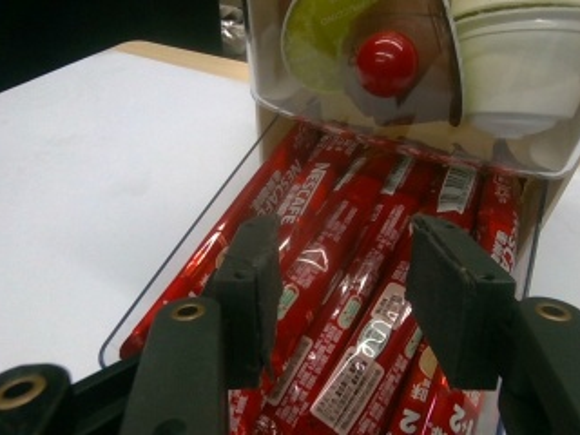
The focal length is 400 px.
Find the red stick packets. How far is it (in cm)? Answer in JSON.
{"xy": [352, 272], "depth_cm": 15.4}
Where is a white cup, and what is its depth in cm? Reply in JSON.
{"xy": [530, 67], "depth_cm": 11.8}
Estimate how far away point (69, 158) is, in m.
0.312
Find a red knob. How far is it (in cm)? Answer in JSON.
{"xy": [388, 62], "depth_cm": 10.7}
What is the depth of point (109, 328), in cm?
20.3
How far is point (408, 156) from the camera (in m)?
0.191
